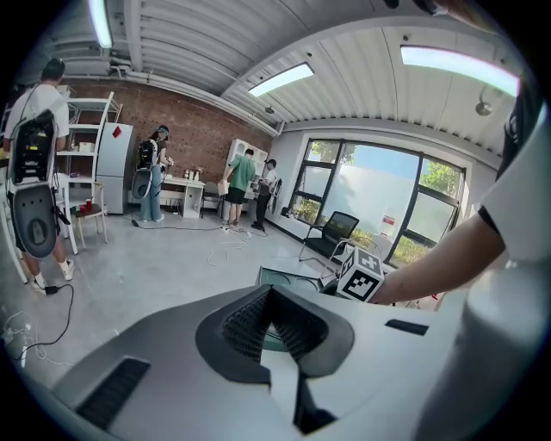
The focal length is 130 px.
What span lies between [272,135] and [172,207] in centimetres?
320.3

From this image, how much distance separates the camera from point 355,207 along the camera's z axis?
241.8 centimetres

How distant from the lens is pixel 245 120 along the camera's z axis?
2.691m

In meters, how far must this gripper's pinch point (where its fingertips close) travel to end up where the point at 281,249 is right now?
2.242

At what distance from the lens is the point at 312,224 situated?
3.135 m

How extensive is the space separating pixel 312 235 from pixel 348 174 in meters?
1.548

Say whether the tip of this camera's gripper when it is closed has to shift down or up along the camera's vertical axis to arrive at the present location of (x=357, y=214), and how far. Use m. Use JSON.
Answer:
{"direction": "up", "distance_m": 0.172}

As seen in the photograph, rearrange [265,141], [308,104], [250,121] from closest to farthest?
[308,104] → [250,121] → [265,141]

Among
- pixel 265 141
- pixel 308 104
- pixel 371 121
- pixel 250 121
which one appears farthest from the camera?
pixel 265 141

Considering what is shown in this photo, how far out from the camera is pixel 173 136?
194.3 cm

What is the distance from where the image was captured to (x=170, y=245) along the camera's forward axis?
56.11 inches

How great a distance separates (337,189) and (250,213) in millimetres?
2406

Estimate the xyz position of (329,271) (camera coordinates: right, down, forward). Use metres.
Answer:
(0.899, 0.834, 1.946)

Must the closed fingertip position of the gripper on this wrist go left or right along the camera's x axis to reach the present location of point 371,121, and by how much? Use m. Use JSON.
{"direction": "right", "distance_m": 1.788}

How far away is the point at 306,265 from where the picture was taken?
1968 millimetres

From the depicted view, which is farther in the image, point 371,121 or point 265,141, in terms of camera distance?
point 265,141

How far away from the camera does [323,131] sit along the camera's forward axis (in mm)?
2517

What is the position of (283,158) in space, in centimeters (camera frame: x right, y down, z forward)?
(26.1, -171.5, 333.8)

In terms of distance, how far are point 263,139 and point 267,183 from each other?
5.659ft

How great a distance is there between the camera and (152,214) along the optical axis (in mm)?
1737

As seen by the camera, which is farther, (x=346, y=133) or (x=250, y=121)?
(x=250, y=121)

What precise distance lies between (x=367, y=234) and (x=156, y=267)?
3295 mm

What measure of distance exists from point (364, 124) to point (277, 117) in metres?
2.174

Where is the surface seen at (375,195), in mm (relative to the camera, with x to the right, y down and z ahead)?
(1980, -501, 2131)

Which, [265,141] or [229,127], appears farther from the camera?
[265,141]

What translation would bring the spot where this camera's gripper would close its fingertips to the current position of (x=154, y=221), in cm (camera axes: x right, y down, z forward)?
(-205.0, -3.5, 164.8)

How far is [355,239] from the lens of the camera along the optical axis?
7.869 feet
